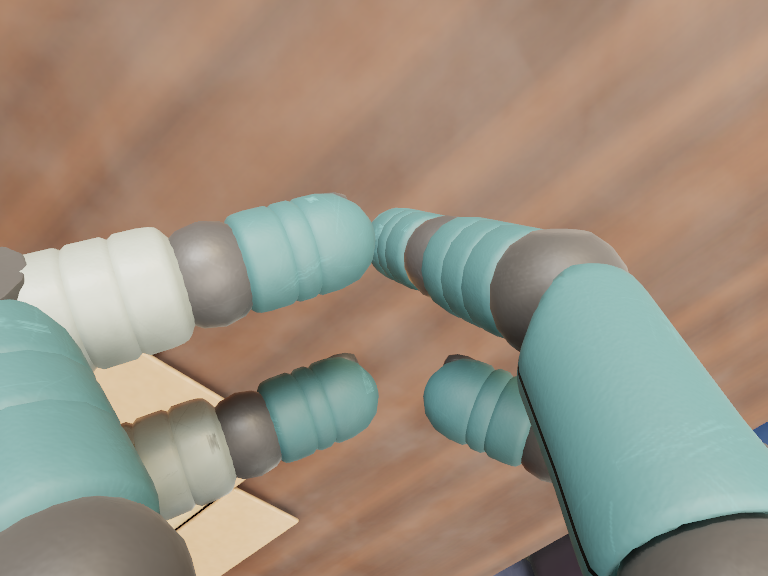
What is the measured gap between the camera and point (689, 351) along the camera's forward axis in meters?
0.061

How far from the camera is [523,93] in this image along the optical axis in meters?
0.221

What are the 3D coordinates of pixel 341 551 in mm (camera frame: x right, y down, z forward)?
(-28, 175, 381)

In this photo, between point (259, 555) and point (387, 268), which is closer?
point (387, 268)

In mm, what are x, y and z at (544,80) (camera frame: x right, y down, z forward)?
(61, -79, 220)

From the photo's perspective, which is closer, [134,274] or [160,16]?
[134,274]

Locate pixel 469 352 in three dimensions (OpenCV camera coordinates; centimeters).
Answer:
(4.4, 3.3, 29.4)

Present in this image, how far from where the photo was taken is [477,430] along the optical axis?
10.6cm

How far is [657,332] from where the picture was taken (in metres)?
0.061

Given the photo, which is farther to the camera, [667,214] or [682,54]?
[667,214]

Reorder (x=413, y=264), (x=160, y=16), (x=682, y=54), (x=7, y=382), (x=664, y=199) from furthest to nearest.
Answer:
(x=664, y=199) > (x=682, y=54) > (x=160, y=16) > (x=413, y=264) > (x=7, y=382)

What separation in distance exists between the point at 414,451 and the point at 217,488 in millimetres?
245

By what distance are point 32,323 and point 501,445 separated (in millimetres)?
77

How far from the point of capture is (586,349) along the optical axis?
0.061 m

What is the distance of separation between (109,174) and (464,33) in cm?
14.4

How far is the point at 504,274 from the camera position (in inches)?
3.07

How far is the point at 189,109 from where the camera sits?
0.211 meters

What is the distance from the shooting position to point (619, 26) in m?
0.211

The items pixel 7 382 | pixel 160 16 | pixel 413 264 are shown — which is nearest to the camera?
pixel 7 382

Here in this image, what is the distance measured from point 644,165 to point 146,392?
9.83 inches

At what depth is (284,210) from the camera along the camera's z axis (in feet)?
0.283

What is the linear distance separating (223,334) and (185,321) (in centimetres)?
19.8

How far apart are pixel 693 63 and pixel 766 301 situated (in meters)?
0.143
